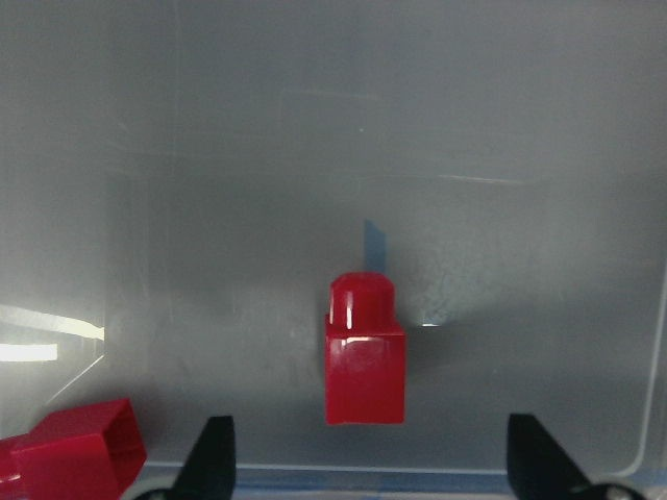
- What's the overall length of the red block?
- About 6.0 centimetres.
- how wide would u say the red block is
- About 3.1 centimetres.
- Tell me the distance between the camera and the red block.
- About 18.6 centimetres.
